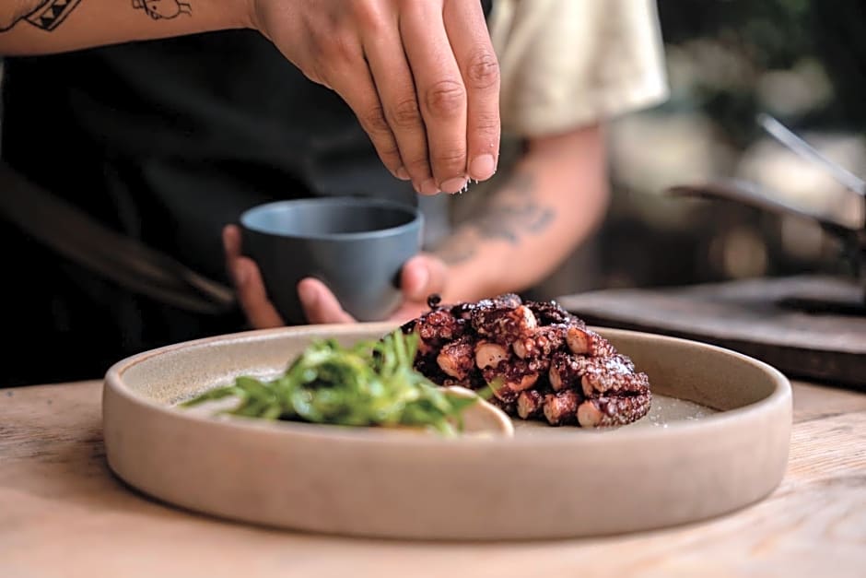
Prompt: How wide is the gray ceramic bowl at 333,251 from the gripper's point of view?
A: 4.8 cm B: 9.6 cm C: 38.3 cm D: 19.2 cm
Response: B

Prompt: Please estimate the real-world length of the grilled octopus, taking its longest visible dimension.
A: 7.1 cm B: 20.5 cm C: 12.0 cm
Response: C

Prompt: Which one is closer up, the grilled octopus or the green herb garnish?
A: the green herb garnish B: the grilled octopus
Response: A

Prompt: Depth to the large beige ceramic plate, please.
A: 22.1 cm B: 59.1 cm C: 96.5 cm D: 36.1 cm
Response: B

